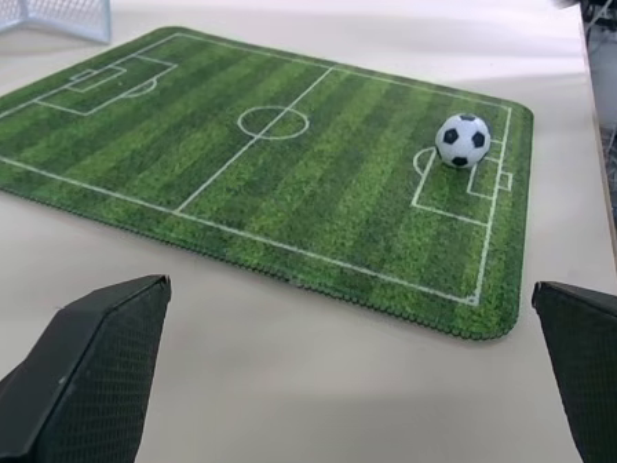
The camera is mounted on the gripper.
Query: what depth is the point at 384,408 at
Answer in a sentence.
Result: I'd estimate 13.3 cm.
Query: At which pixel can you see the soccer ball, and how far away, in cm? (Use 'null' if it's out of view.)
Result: 466,141, 23.1 cm
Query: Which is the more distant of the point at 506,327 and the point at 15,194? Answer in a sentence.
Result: I think the point at 15,194.
